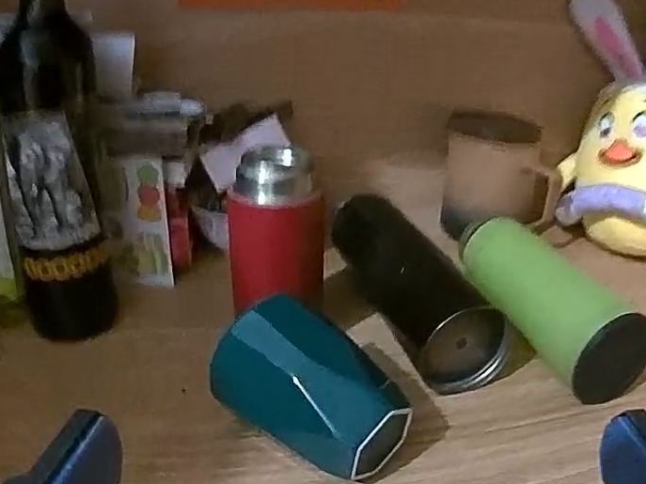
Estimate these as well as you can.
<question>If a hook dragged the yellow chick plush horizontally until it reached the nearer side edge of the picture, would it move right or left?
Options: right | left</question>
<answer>right</answer>
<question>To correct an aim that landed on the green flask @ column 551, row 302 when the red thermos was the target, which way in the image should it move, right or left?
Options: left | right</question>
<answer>left</answer>
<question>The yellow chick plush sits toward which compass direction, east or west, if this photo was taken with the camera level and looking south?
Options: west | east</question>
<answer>west</answer>
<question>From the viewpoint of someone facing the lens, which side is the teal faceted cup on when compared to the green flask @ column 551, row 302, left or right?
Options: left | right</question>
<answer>right</answer>
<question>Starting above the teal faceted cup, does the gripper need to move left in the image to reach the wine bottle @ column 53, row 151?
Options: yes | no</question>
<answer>yes</answer>
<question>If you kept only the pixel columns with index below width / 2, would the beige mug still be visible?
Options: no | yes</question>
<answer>no</answer>
